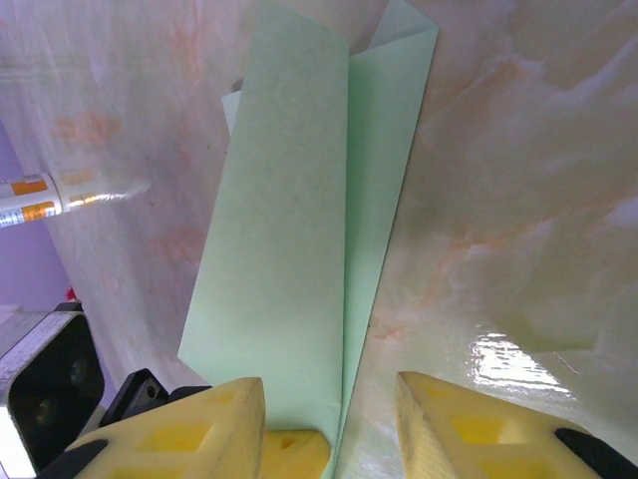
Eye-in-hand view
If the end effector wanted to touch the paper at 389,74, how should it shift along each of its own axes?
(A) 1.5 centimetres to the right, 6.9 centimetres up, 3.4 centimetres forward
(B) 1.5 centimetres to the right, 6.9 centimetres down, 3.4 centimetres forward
(A)

